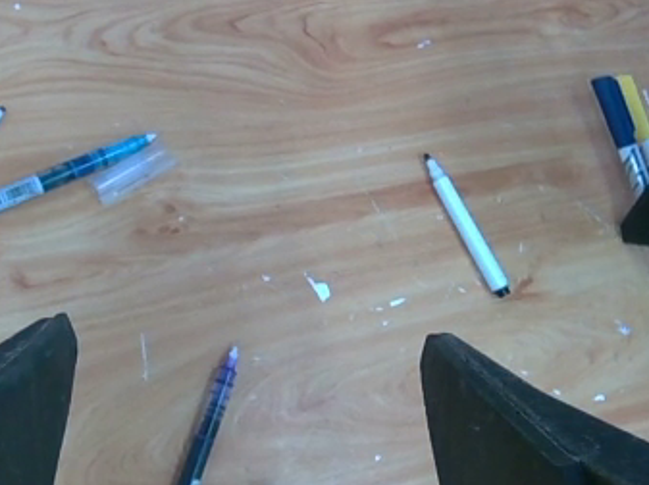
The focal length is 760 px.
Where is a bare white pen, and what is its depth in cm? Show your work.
Pixel: (482, 256)
Edges: (425, 154), (504, 295)
Apparent span = √((504 − 425)² + (295 − 154)²) = 162 px
Actual span ≈ 8.6 cm
Distance from the camera = focal length × actual span ÷ apparent span = 760 × 8.6 ÷ 162 = 40.3 cm
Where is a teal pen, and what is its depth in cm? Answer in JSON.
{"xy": [25, 189], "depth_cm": 34.6}
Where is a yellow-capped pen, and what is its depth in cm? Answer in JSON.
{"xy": [636, 108], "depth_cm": 44.6}
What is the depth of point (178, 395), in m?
0.349
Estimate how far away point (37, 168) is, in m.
0.358
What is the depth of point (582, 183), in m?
0.434
